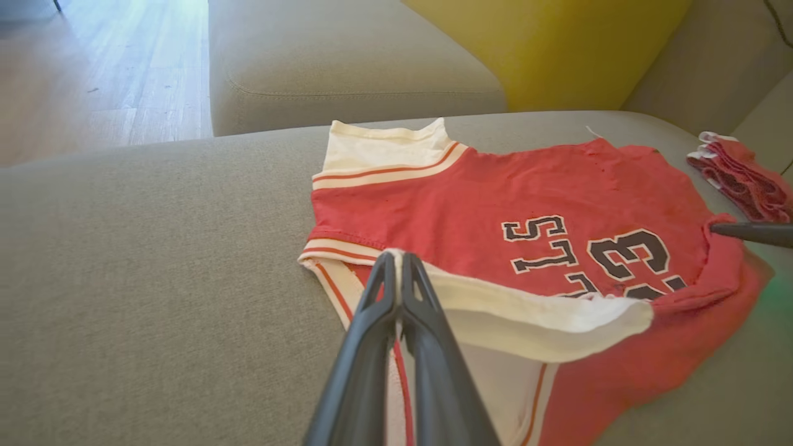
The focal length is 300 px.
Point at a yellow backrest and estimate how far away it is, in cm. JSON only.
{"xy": [568, 50], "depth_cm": 58.6}
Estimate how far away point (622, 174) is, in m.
0.33
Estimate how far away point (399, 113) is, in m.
0.54
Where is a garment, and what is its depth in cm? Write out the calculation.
Location: (557, 233)
Opposite edges: (357, 127), (685, 377)
Apparent size = sqrt((685 - 357)**2 + (377 - 127)**2) = 412 px
Physical size ~ 35.7 cm
Distance from the camera = focal length * physical size / apparent size = 300 * 35.7 / 412 = 26.0 cm
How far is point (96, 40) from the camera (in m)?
1.20
